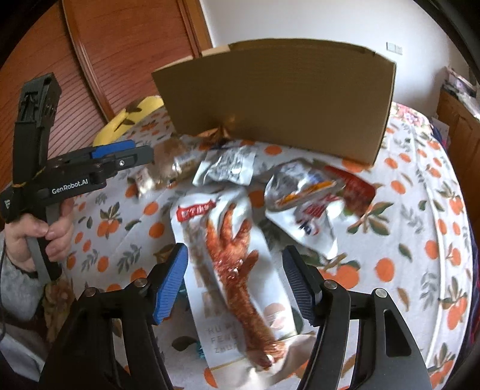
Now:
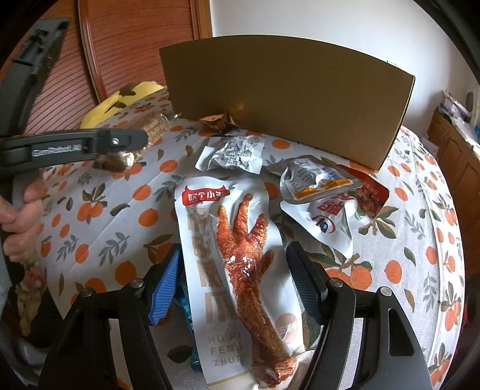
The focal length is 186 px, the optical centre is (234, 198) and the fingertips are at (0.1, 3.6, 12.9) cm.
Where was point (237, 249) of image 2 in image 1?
[224, 253]
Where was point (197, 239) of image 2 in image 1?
[192, 249]
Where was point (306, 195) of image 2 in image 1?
[288, 201]
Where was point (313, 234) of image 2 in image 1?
[296, 237]
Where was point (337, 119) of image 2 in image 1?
[322, 120]
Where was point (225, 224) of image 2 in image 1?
[213, 233]
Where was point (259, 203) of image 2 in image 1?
[244, 211]
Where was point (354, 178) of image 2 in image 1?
[338, 179]
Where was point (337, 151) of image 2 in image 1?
[329, 151]
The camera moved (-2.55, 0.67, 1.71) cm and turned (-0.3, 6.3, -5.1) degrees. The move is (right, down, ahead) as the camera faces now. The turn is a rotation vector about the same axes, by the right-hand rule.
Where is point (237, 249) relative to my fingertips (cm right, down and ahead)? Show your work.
In image 1: (224, 253)
Lens distortion: small
Corrected for the turn = (224, 253) rotated by (0.3, -6.3, 5.1) degrees = (198, 251)
Disparity in x = 198 − 237 = -39 px
Pixels from centre = 198 − 234 = -36 px
Depth = (focal length × move right − pixels from centre × move ahead) ÷ disparity = (186 × (-2.55) − (-36) × 1.71) ÷ (-39) = (-474.3 − (-61.56)) ÷ (-39) = -412.74 ÷ (-39) = 10.6 cm
Right of the camera = (x − centre x) × depth ÷ focal length = (237 − 234) × 10.6 ÷ 186 = 0.2 cm
Down from the camera = (y − centre y) × depth ÷ focal length = (249 − 198) × 10.6 ÷ 186 = 2.9 cm
From the fingertips = (right, down, depth) − fingertips = (0.2, 2.9, 10.6) − (0.1, 3.6, 12.9) = (0.1, -0.7, -2.3) cm
Between the fingers? maybe
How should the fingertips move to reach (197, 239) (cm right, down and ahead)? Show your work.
In image 1: (192, 249)
Lens distortion: small
Corrected for the turn = (192, 249) rotated by (0.3, -6.3, 5.1) degrees = (165, 245)
Disparity in x = 165 − 197 = -32 px
Pixels from centre = 165 − 234 = -69 px
Depth = (focal length × move right − pixels from centre × move ahead) ÷ disparity = (186 × (-2.55) − (-69) × 1.71) ÷ (-32) = (-474.3 − (-117.99)) ÷ (-32) = -356.31 ÷ (-32) = 11.1 cm
Right of the camera = (x − centre x) × depth ÷ focal length = (197 − 234) × 11.1 ÷ 186 = -2.2 cm
Down from the camera = (y − centre y) × depth ÷ focal length = (239 − 198) × 11.1 ÷ 186 = 2.4 cm
From the fingertips = (right, down, depth) − fingertips = (-2.2, 2.4, 11.1) − (0.1, 3.6, 12.9) = (-2.3, -1.2, -1.8) cm
Between the fingers? maybe
